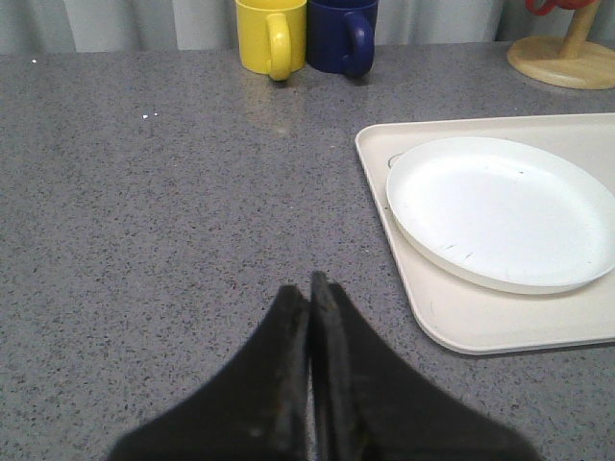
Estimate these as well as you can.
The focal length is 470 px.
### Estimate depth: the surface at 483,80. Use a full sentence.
Measured from the camera, the surface at 483,80 is 59.7 cm away.

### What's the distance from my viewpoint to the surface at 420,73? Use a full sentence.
From the lens, the surface at 420,73 is about 61.2 cm away.

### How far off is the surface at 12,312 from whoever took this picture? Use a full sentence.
The z-distance from the camera to the surface at 12,312 is 31.5 cm.

